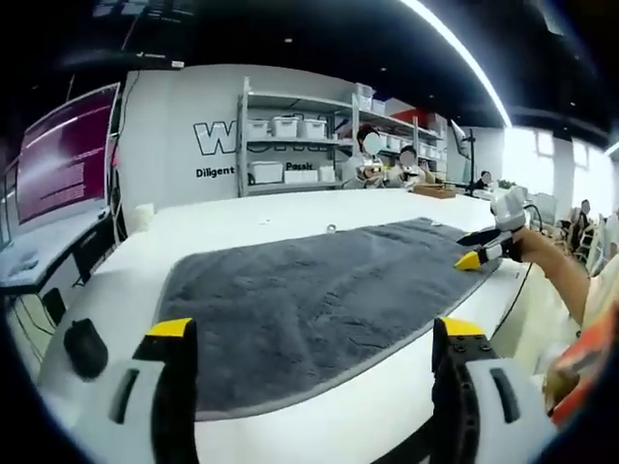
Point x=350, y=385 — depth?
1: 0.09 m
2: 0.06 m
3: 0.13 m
3
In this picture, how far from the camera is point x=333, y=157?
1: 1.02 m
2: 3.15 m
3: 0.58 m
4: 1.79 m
2
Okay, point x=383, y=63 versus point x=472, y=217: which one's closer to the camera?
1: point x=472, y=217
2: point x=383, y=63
1
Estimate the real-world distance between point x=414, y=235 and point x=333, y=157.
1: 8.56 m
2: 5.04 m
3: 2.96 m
3
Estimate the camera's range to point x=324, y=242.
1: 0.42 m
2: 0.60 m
1
